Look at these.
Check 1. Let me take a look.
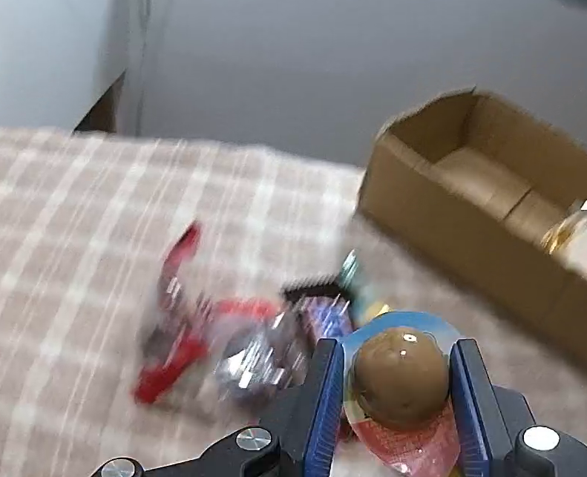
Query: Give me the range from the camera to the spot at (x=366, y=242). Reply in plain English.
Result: Seen from the camera, the spot at (x=366, y=242) lies at a depth of 0.298 meters.
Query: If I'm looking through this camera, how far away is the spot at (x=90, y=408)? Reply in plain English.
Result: From where the picture was taken, the spot at (x=90, y=408) is about 0.190 meters away.
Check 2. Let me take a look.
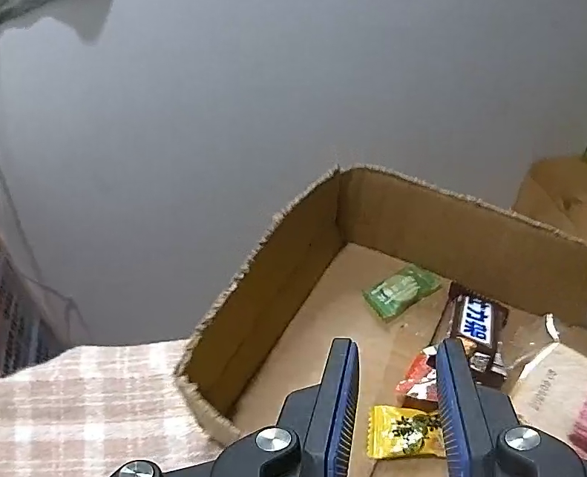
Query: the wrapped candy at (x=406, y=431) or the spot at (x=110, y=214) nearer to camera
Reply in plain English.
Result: When the wrapped candy at (x=406, y=431) and the spot at (x=110, y=214) are compared by distance to the camera, the closer is the wrapped candy at (x=406, y=431).
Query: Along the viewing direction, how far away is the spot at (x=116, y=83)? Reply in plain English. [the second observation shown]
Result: From the look of it, the spot at (x=116, y=83) is 0.543 meters from the camera.
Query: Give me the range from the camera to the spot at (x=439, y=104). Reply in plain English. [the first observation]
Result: Along the camera's viewing axis, the spot at (x=439, y=104) is 0.338 meters out.
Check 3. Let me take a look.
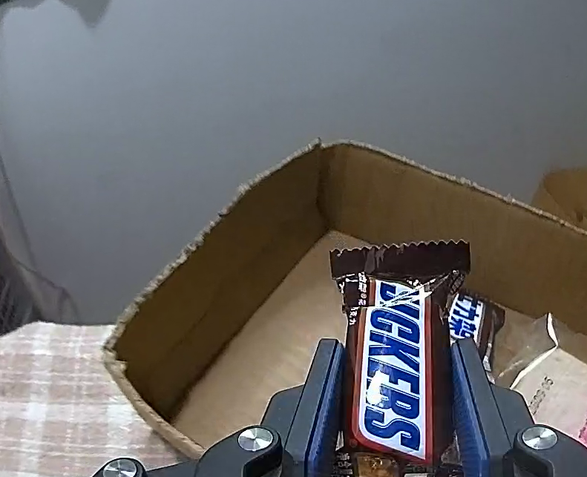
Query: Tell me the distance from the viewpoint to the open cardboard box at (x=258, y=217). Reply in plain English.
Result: The image puts the open cardboard box at (x=258, y=217) at a depth of 0.221 meters.
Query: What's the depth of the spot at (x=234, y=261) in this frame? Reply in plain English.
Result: The distance between the camera and the spot at (x=234, y=261) comes out to 0.212 meters.
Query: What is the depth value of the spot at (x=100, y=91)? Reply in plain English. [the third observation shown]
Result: The spot at (x=100, y=91) has a depth from the camera of 0.547 meters.
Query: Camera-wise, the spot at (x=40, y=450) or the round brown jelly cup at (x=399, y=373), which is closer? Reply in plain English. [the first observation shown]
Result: Between the spot at (x=40, y=450) and the round brown jelly cup at (x=399, y=373), the one that comes first in depth is the round brown jelly cup at (x=399, y=373).
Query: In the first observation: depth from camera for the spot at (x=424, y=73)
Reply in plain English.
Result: In camera coordinates, the spot at (x=424, y=73) has a depth of 0.708 meters.
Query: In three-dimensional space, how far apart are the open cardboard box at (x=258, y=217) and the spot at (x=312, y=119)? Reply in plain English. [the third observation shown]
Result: The open cardboard box at (x=258, y=217) and the spot at (x=312, y=119) sit about 0.431 meters from each other.
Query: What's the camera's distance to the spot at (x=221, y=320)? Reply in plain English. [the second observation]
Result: The spot at (x=221, y=320) sits 0.200 meters from the camera.
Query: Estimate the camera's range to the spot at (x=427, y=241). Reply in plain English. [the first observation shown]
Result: The spot at (x=427, y=241) has a depth from the camera of 0.283 meters.
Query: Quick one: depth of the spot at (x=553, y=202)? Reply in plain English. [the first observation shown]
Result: The camera sees the spot at (x=553, y=202) at a depth of 0.358 meters.
